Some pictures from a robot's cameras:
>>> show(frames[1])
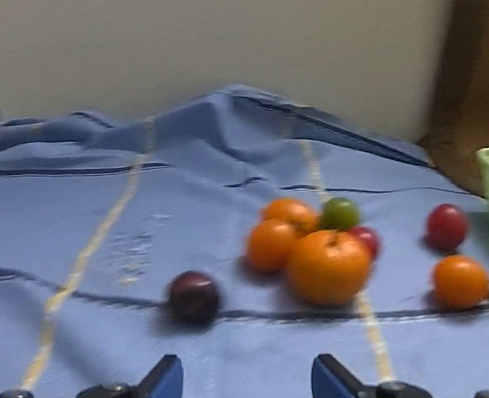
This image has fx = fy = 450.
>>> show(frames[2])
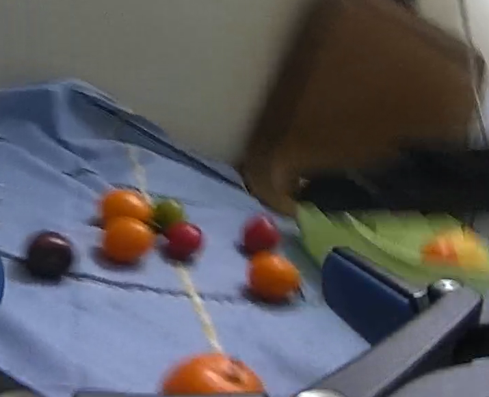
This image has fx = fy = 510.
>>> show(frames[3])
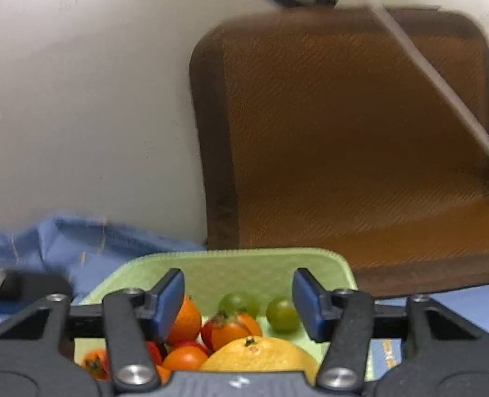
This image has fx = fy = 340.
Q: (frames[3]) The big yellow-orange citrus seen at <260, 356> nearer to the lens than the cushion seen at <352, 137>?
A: Yes.
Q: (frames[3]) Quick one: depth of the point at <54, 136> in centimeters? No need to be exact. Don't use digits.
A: Forty-one centimetres.
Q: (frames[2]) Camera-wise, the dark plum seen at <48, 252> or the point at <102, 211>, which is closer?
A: The dark plum seen at <48, 252>.
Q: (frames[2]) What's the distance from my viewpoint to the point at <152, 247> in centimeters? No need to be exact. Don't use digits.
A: Thirty centimetres.
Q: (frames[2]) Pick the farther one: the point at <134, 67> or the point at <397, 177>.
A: The point at <134, 67>.
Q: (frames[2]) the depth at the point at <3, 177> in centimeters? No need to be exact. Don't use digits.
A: Thirty-three centimetres.
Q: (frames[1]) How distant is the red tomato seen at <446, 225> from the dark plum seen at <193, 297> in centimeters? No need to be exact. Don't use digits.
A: Seventeen centimetres.
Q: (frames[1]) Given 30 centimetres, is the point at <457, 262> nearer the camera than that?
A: Yes.
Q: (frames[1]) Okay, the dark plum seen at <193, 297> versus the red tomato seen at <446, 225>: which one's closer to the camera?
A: The dark plum.
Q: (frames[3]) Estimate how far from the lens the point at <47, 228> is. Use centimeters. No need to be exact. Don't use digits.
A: Forty-one centimetres.
